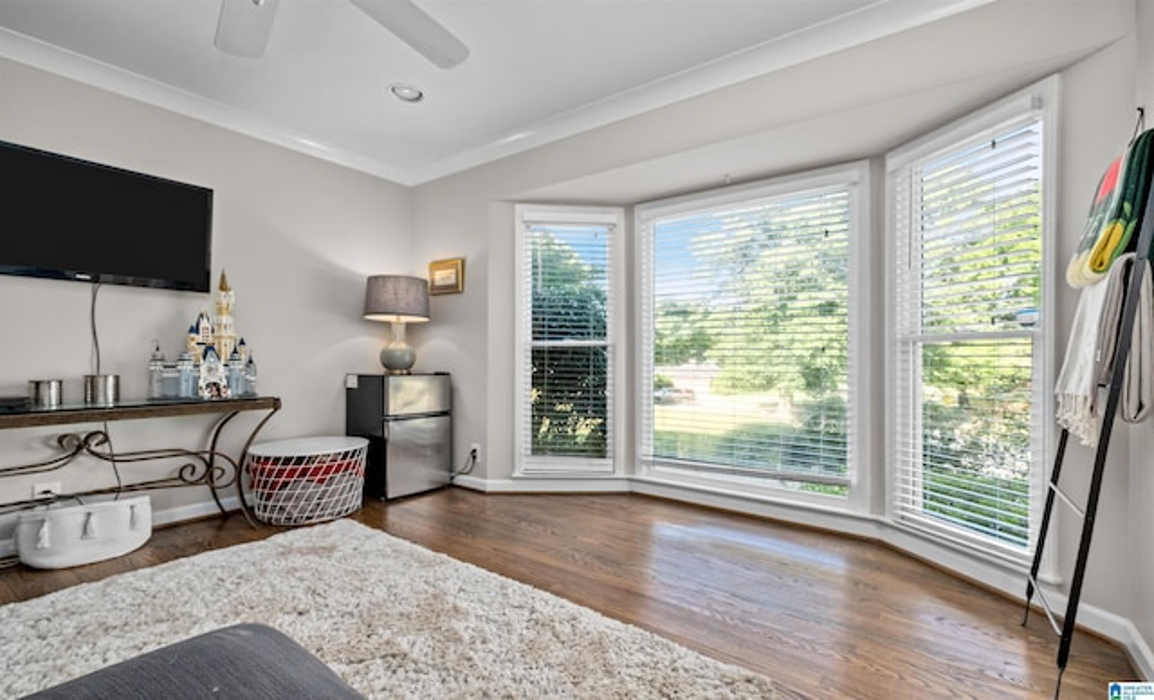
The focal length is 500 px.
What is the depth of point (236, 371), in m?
2.924
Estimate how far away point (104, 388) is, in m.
2.430
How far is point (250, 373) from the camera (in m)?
3.012
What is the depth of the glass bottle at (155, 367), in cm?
270.9
